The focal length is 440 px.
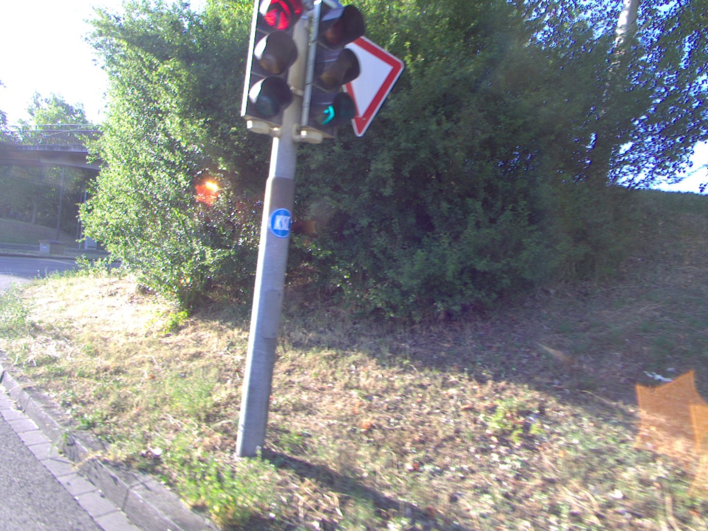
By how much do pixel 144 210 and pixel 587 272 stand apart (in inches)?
313

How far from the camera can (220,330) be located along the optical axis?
6132 mm

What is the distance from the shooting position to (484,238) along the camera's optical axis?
5124mm

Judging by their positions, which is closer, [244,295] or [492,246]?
[492,246]

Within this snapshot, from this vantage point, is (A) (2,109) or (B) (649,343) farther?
(A) (2,109)

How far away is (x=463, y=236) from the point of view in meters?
5.80

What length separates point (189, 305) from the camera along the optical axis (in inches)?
289

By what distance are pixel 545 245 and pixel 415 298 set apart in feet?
5.93

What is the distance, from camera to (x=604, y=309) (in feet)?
17.8

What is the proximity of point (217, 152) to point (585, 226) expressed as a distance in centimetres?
518

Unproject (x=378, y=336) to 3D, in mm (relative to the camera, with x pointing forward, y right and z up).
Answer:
(5387, 306, -841)

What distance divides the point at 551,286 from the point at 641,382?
239 centimetres

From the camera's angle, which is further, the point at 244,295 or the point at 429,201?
the point at 244,295

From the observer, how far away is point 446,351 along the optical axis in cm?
490

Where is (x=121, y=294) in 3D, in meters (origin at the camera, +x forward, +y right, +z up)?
(9.40, -4.89, -0.61)

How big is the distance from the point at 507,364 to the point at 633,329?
5.03 ft

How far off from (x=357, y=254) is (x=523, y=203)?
2.35 metres

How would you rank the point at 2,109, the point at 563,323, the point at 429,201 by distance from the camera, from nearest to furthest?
the point at 563,323
the point at 429,201
the point at 2,109

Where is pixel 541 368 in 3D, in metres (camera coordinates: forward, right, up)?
(4.28, 1.88, -0.99)

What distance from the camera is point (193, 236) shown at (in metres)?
6.59

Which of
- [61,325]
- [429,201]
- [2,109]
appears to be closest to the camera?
[429,201]

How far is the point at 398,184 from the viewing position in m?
6.19

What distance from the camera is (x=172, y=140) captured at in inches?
264
